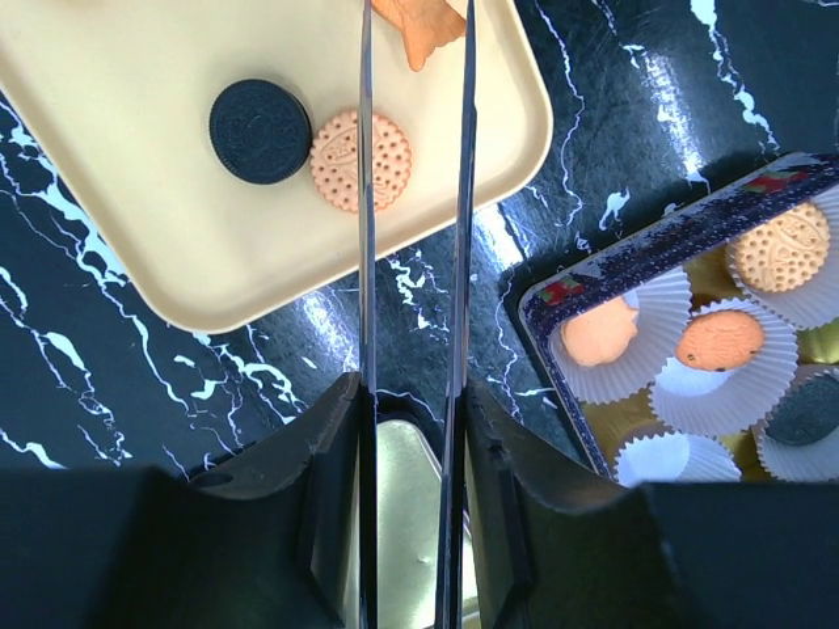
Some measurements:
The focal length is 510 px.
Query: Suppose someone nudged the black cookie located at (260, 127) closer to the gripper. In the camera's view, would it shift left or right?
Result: right
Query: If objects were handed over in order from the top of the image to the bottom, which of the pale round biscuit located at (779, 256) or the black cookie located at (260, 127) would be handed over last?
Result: the pale round biscuit
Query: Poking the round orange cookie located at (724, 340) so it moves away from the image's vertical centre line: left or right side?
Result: left
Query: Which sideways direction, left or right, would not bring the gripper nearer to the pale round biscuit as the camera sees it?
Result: left
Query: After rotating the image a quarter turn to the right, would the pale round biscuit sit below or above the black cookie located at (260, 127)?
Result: below
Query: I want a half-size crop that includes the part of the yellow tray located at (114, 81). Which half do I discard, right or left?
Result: right
